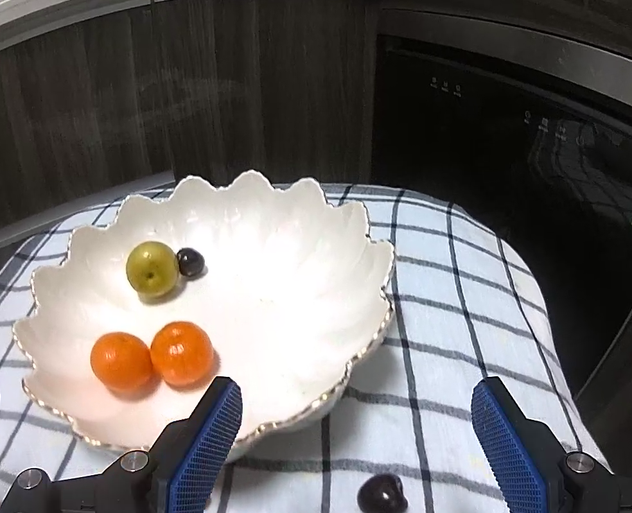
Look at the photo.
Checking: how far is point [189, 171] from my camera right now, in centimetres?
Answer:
70.9
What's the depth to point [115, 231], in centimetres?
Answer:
34.4
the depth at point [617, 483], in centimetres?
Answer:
5.4
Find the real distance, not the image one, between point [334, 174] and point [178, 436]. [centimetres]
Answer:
80.8
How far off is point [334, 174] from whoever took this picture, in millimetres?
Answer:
858
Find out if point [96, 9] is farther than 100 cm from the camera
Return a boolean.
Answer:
false
